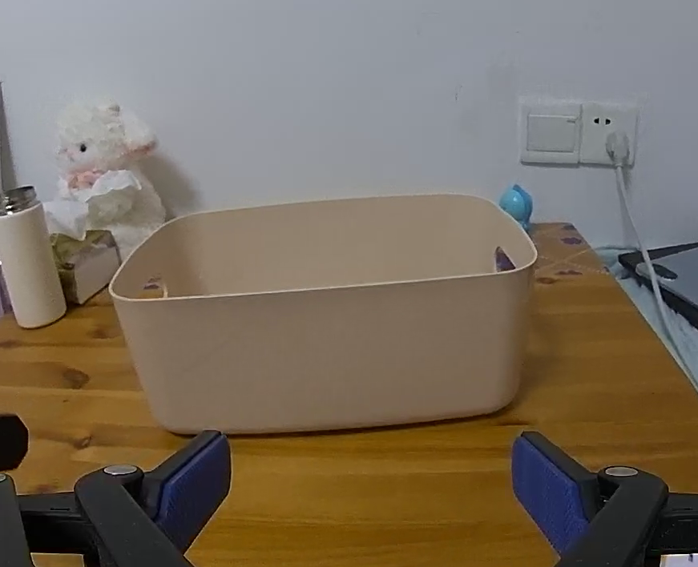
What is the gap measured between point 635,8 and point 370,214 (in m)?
0.512

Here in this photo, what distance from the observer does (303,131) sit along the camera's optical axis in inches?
31.66

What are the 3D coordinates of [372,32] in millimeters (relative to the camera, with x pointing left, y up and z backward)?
(-28, 333, -745)

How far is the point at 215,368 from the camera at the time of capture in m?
0.376

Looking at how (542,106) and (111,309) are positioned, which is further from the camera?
(542,106)

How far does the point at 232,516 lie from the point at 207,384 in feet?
0.290

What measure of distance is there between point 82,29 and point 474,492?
0.796 m

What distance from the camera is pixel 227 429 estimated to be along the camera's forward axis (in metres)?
0.401

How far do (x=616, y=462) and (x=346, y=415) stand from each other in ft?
0.605

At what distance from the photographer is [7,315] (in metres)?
0.652

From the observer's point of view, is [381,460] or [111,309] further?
[111,309]

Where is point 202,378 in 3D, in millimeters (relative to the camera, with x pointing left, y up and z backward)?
(96, -61, -380)

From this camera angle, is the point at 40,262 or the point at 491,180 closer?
the point at 40,262

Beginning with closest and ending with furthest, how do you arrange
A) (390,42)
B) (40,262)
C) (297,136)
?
(40,262)
(390,42)
(297,136)

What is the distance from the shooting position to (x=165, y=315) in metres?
0.358

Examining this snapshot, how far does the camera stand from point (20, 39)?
2.503ft

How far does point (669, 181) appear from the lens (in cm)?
78.8

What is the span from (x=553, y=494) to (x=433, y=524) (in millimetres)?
241

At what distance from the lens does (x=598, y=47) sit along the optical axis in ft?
2.376

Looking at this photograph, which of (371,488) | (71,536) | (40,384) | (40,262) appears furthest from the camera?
(40,262)

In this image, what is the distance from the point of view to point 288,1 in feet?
2.408

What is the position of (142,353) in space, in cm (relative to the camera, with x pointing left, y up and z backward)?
(13.6, -4.5, -37.7)

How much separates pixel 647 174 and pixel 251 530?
73.8 cm
